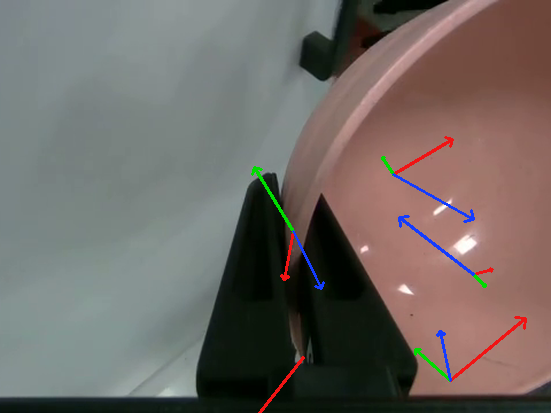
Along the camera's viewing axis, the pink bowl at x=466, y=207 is 17.0 cm out.
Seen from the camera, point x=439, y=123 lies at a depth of 15.3 cm.
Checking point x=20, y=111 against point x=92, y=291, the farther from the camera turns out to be point x=92, y=291.
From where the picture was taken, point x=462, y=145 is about 16.0 cm away.
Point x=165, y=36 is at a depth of 13.6 cm.
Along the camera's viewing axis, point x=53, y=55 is 11.1 cm out.
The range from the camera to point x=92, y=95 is 13.1 cm.
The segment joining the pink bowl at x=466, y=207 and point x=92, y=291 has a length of 21.2 cm.
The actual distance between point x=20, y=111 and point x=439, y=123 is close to 15.0 cm.
